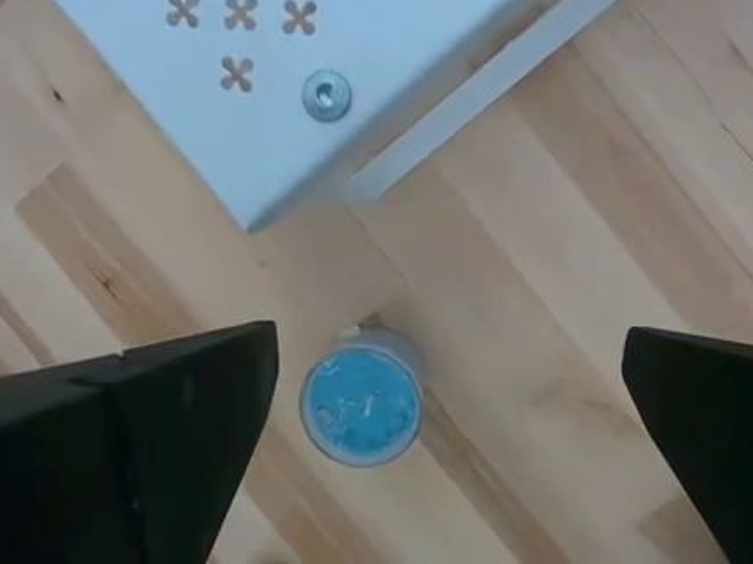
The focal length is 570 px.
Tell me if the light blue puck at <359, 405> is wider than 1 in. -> Yes
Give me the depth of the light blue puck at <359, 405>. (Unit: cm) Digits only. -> 23.8
